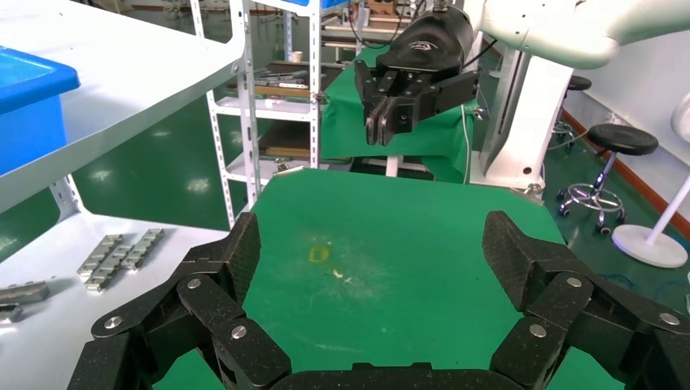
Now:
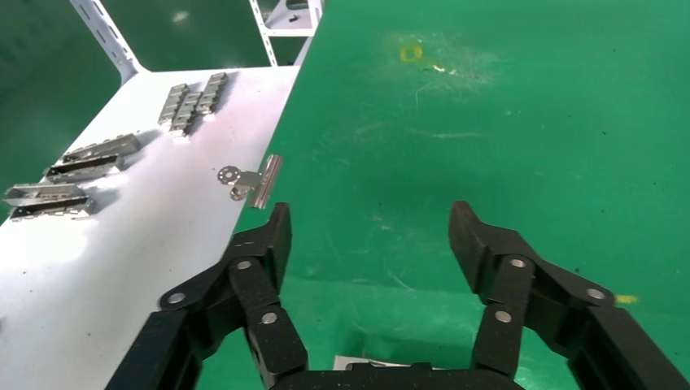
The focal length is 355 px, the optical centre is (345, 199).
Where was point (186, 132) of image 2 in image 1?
[102, 287]
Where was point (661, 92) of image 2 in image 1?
[505, 326]
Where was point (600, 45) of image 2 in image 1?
[468, 273]
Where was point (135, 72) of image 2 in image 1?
[77, 212]
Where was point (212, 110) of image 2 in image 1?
[137, 266]
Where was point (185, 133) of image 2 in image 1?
[101, 287]
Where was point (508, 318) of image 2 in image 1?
on the gripper
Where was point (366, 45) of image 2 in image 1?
[283, 240]
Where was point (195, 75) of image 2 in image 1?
[134, 225]
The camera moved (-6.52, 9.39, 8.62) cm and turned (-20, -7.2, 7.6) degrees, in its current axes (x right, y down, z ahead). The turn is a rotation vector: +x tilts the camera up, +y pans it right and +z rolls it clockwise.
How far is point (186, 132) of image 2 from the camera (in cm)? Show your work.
Same point in image 1: (102, 287)
Lens distortion: small
Without the rotation = (102, 287) rotated by (20, 7.2, -7.6) degrees = (174, 185)
Shift in y = 185 - 132 = 53 px
Pixels from centre = 185 - 199 = -14 px
Depth = (focal length × move down - pixels from centre × move ahead) / shift = (355 × 9.39 - (-14) × 8.62) / 53 = (3333.45 - (-120.68)) / 53 = 3454.13 / 53 = 65.2 cm
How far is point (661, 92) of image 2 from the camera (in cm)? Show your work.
Same point in image 1: (505, 326)
Lens distortion: small
Without the rotation = (505, 326) rotated by (20, 7.2, -7.6) degrees = (560, 176)
Shift in x = 560 - 661 = -101 px
Pixels from centre = 560 - 345 = 215 px
Depth = (focal length × move right - pixels from centre × move ahead) / shift = (355 × (-6.52) - 215 × 8.62) / (-101) = (-2314.6 - 1853.3) / (-101) = -4167.9 / (-101) = 41.3 cm
